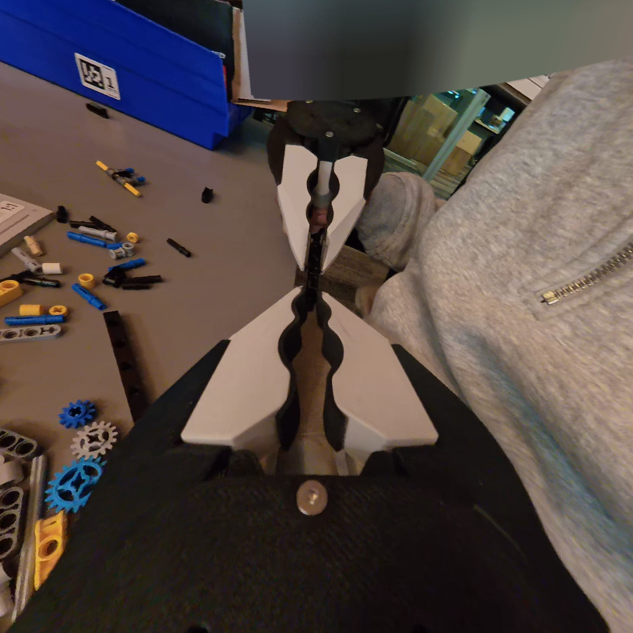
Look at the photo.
### How far away does the surface at x=75, y=356 sit from the point where this was shot? Report lengths in m.
~0.152 meters

### How much distance lies between the surface at x=244, y=485 and the surface at x=193, y=196, point to point? Report lengths in m.
~0.308 meters

### What is the depth value of the surface at x=487, y=321? Report lengths in m.
~0.152 meters

### What depth would a depth sensor at the camera report for the surface at x=244, y=485? Report lengths in m.
~0.052 meters

### Straight-line distance, the surface at x=487, y=321 to the surface at x=346, y=377? Report lengths in m.
~0.114 meters

### Tell me how far it is between the surface at x=27, y=577 and the surface at x=98, y=148. Report lengths in m.
~0.347 meters

### Does the surface at x=193, y=196 or the surface at x=27, y=577 sit farther from the camera?
the surface at x=193, y=196

### please estimate depth for the surface at x=346, y=377
Report lengths in m.
~0.081 meters

